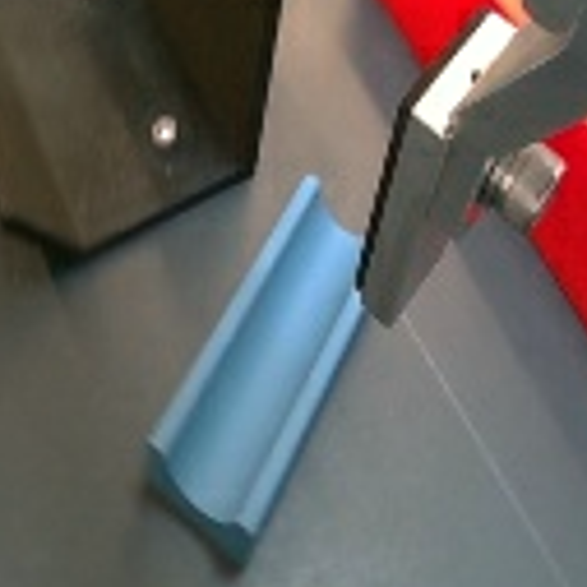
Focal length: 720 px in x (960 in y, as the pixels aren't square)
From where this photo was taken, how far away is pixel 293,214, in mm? Approximately 262 mm.
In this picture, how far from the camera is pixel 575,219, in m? Estimated at 0.283 m.
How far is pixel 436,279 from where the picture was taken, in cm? That's 28.9 cm.
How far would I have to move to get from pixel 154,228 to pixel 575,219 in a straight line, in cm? It's about 15.7 cm.
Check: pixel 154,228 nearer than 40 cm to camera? Yep.
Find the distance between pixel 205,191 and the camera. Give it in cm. Somewhere near 28.2 cm.
